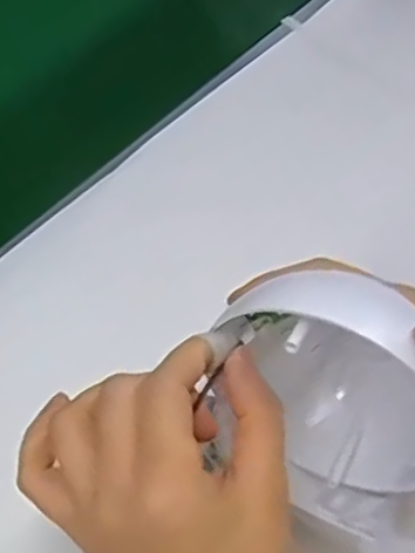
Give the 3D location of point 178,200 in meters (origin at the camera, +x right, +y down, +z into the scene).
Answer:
(-0.023, -0.059, 0.599)

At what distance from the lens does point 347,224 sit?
0.591 m

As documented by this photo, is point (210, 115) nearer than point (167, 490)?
No

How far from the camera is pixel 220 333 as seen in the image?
1.010 feet

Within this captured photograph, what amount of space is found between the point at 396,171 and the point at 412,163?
0.042 feet

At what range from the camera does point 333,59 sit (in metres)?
0.628

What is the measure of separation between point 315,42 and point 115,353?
0.306m

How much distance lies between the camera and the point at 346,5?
63.8cm

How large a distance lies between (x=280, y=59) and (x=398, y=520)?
1.342 feet

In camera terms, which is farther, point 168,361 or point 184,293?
point 184,293

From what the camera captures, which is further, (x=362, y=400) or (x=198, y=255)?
(x=198, y=255)

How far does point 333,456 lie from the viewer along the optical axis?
351 millimetres

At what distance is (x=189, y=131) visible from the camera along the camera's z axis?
615 millimetres

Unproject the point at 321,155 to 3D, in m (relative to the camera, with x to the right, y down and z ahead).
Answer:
(0.091, -0.096, 0.605)

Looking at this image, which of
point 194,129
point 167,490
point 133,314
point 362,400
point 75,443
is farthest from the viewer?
point 194,129

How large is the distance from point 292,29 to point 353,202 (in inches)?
6.13

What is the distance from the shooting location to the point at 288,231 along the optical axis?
59.8cm

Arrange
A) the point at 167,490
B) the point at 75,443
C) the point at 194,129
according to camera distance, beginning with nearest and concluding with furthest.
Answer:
the point at 167,490 < the point at 75,443 < the point at 194,129

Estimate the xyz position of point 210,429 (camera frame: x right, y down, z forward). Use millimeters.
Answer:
(1, 61, 305)

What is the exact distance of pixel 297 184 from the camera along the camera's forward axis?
604 mm

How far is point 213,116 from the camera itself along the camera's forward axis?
24.36 inches

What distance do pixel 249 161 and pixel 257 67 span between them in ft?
0.261

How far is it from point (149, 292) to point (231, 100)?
17.6 centimetres
